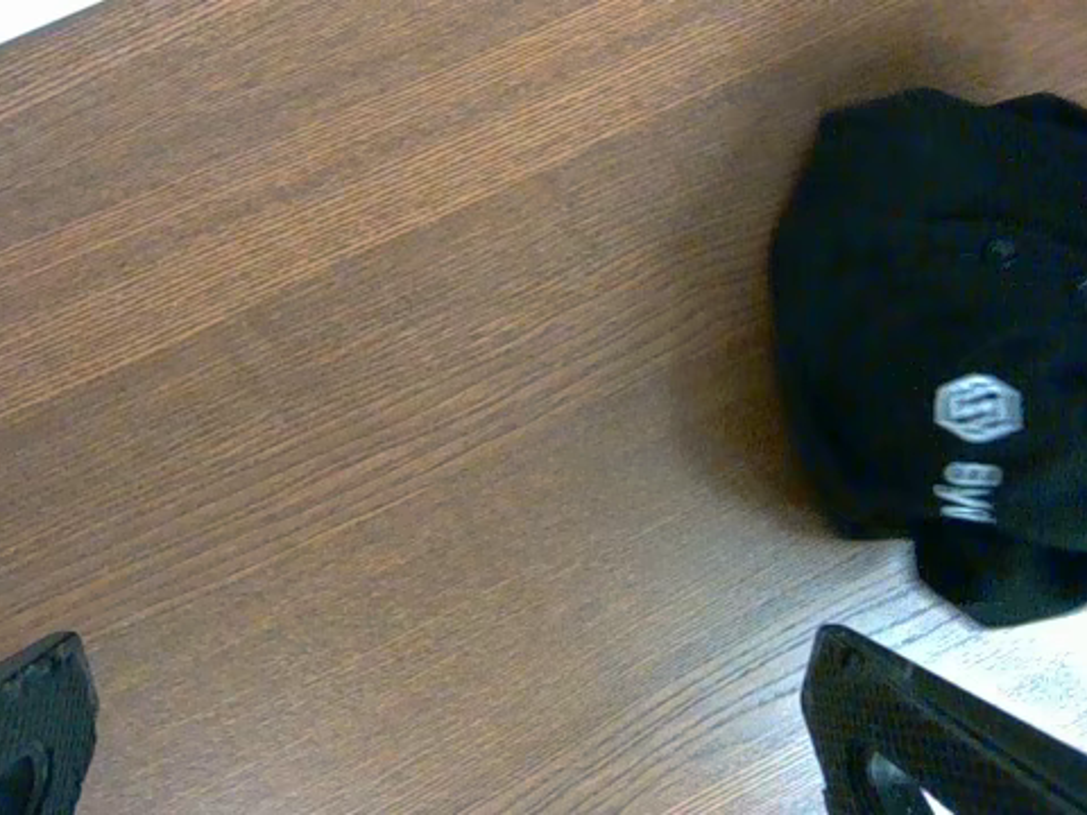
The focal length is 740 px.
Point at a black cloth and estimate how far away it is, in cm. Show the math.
Location: (974, 250)
Edge pixels: (973, 105), (973, 616)
Apparent size = 616 - 105 = 511 px
True size: about 20.3 cm
Depth = focal length * true size / apparent size = 740 * 20.3 / 511 = 29.4 cm
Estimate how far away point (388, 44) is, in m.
0.329
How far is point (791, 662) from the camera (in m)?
0.335
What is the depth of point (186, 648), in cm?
31.3
